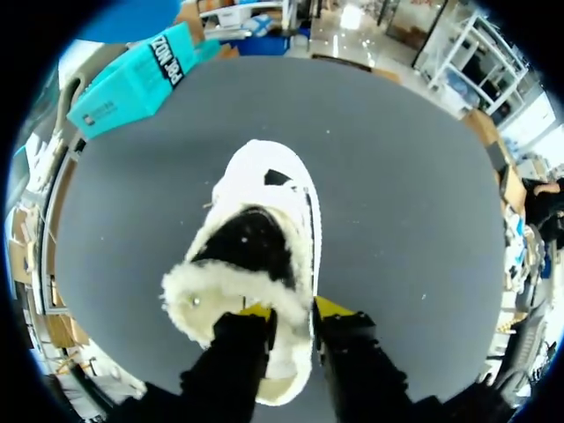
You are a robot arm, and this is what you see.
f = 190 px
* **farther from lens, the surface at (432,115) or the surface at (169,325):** the surface at (432,115)
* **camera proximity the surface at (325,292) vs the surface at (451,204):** the surface at (325,292)
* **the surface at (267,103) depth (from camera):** 0.243 m
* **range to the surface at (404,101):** 0.270 m
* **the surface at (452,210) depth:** 0.216 m
